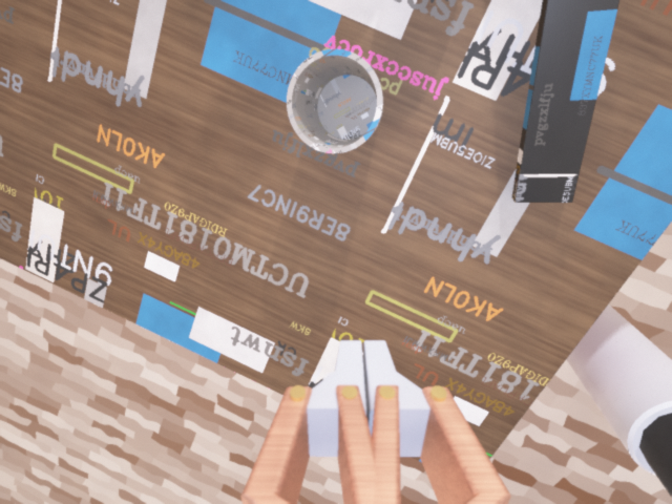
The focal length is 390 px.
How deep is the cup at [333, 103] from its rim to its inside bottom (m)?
0.06

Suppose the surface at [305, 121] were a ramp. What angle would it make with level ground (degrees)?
86

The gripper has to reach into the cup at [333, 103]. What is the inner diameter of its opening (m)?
0.06

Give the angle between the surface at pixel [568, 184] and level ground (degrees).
10

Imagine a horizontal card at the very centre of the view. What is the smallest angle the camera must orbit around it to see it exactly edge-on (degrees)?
70

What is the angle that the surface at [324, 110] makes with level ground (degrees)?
0

